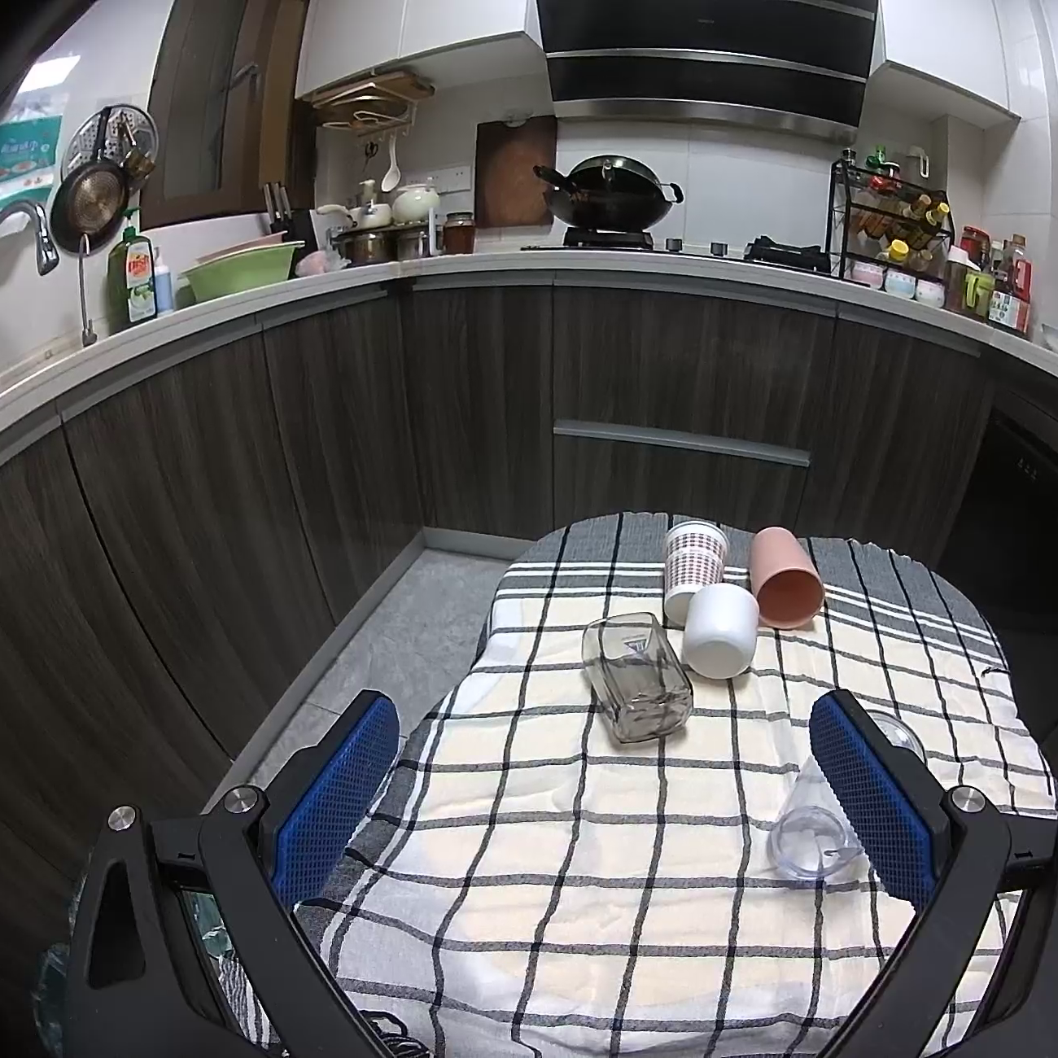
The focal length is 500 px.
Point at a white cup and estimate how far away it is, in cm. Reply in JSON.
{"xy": [720, 637], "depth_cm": 41.2}
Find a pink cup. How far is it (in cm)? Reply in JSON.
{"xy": [788, 589], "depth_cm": 50.9}
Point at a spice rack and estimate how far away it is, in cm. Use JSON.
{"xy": [851, 177], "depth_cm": 96.9}
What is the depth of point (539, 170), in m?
0.810
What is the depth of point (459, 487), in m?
1.296
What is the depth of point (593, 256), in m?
0.898
